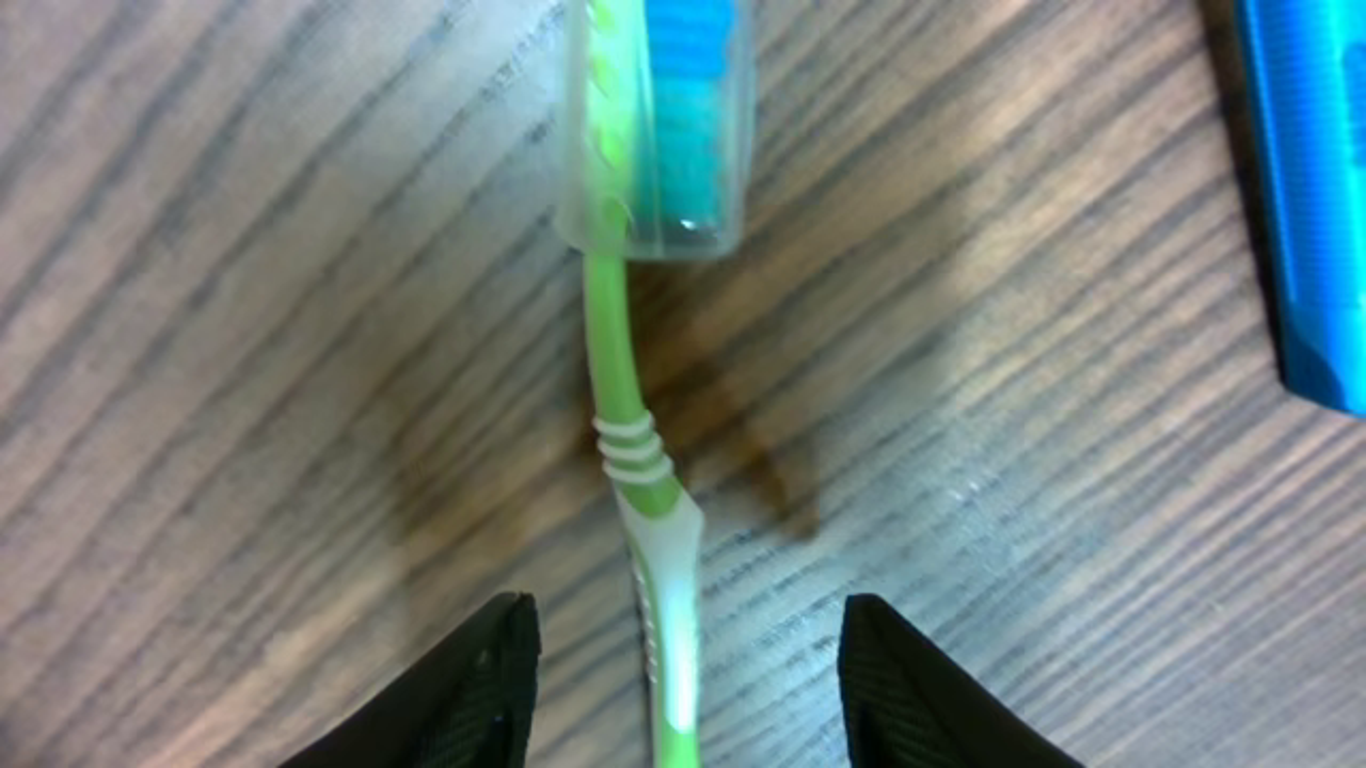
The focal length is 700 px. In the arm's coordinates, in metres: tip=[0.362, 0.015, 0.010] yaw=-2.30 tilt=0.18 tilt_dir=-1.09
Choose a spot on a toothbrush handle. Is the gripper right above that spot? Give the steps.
Toothbrush handle: at (637, 436)
Where the gripper would land: (669, 575)
Error right in the image ≈ -0.005 m
Error up in the image ≈ 0.024 m
Image right, in the arm's axes = (cos(yaw), sin(yaw)) = (cos(-2.30), sin(-2.30)) = (-0.666, -0.746)
Image up, in the arm's axes = (-sin(yaw), cos(yaw)) = (0.746, -0.666)
Move = error right × image right + error up × image up = -0.005 × (-0.666, -0.746) + 0.024 × (0.746, -0.666) = (0.021, -0.012) m
Goal = tip + move = (0.362, 0.015) + (0.021, -0.012) = (0.383, 0.003) m
Length of the move = √(0.021² + (-0.012)²) = 0.024 m
Lined up (within 0.02 m)? 0.024 ≥ 0.02, so no
